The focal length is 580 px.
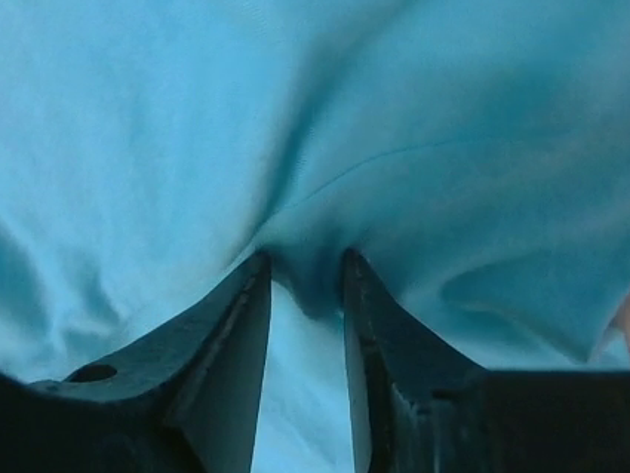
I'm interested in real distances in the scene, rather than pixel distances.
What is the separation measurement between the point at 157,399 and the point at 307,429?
0.440 ft

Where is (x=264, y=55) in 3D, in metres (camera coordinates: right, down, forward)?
(-0.011, -0.038, 0.120)

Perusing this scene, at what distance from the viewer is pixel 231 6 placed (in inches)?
4.58

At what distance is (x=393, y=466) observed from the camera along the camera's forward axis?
0.05 meters

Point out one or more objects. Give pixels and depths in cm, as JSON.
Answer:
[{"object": "turquoise t-shirt", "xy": [285, 36], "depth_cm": 11.5}]

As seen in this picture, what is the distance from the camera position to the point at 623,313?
0.14m

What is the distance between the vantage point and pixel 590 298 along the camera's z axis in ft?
0.46

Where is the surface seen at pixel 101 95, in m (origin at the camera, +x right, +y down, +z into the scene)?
(-0.051, -0.034, 0.137)

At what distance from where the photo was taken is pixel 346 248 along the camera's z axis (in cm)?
14.5

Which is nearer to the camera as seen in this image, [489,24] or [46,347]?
[489,24]

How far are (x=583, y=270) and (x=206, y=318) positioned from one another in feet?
0.29

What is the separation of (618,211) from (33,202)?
147mm

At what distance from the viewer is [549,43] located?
11.0cm

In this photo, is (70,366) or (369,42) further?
(70,366)

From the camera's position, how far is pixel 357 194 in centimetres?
13.5

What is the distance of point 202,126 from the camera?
0.442ft

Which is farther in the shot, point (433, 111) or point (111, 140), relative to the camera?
point (111, 140)

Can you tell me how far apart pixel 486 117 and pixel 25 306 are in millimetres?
144
